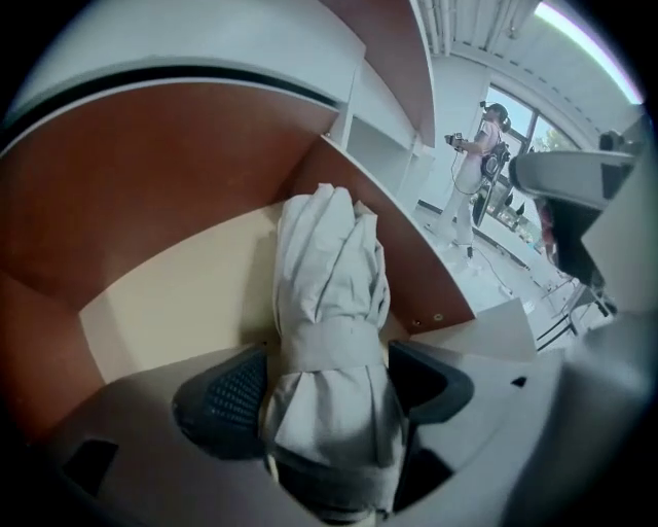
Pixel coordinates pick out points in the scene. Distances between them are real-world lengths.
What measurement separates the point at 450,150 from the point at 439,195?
30.11 inches

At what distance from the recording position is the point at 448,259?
1295mm

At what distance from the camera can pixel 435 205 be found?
7.781 feet

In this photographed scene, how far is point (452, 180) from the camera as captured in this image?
6.558ft

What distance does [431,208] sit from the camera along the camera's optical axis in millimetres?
2440

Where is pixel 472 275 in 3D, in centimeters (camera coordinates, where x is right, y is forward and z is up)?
(150.1, 129.0, -12.9)

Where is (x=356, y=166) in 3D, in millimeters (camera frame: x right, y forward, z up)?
(26, 132, 92)

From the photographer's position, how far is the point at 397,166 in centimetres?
52.8

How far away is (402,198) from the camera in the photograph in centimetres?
162.3

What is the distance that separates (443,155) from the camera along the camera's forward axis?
185.6 centimetres

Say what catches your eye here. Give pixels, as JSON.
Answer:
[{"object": "umbrella", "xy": [329, 278]}, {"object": "beige drawer floor", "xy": [175, 300]}]

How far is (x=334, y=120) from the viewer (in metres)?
0.128
